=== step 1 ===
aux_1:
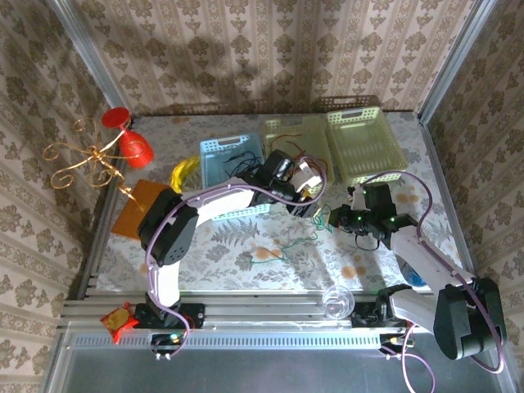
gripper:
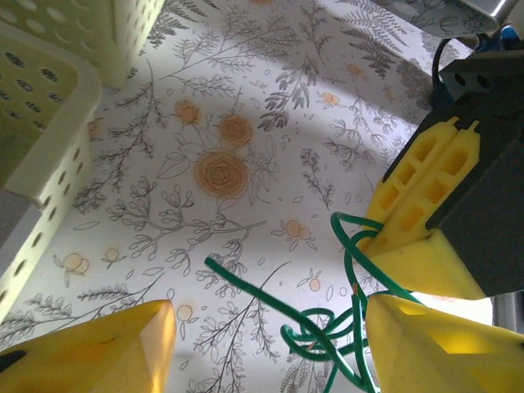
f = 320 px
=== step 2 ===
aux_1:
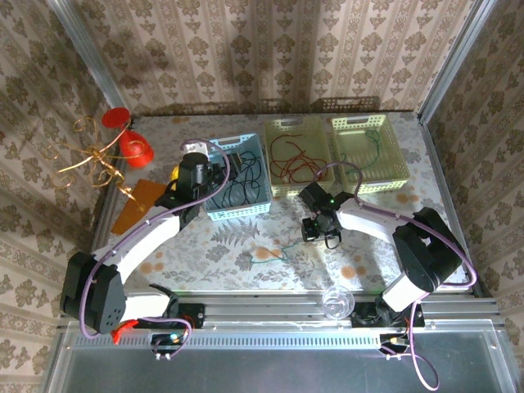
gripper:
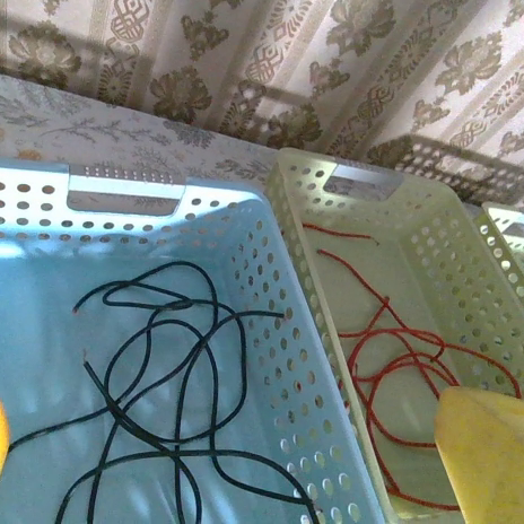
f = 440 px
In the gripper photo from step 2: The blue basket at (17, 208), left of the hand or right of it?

Left

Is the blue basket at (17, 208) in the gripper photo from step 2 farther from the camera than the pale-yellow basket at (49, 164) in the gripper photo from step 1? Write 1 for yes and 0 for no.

1

